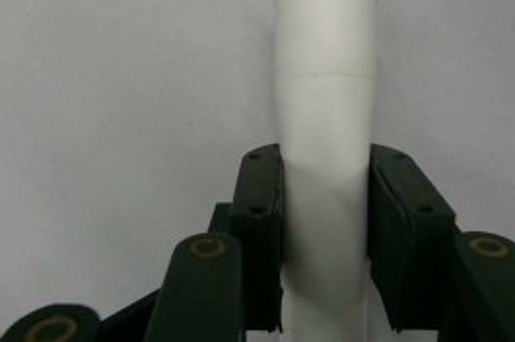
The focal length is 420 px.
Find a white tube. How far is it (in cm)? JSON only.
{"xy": [325, 4], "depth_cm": 8.6}
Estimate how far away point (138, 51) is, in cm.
12.2
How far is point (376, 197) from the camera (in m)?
0.09
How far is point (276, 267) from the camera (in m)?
0.08
